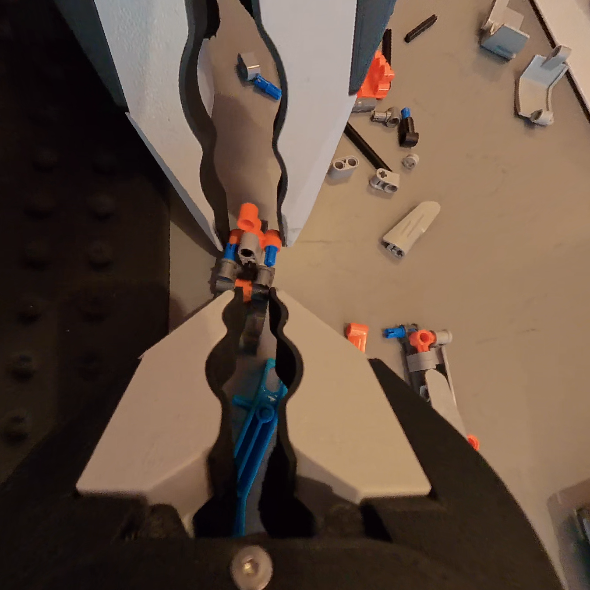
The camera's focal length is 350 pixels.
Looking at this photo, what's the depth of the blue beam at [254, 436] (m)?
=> 0.141
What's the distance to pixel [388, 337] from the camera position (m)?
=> 0.179
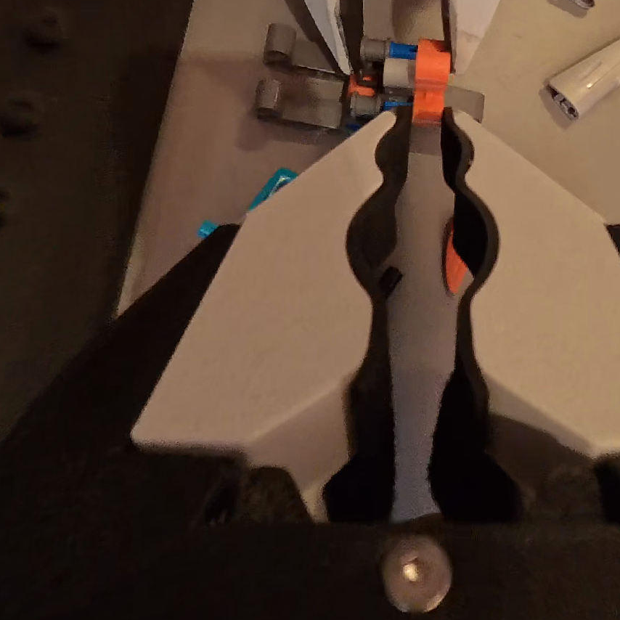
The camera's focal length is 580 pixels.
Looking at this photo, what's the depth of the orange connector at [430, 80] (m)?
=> 0.136
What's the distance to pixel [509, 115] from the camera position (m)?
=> 0.167
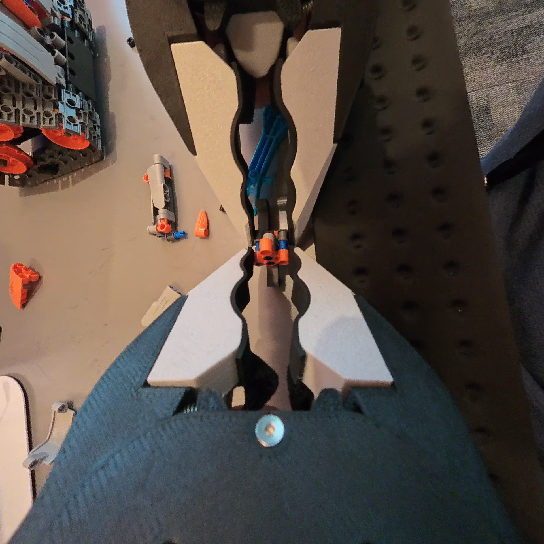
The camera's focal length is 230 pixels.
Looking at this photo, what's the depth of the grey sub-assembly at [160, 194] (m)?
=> 0.185
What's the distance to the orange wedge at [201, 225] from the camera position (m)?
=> 0.184
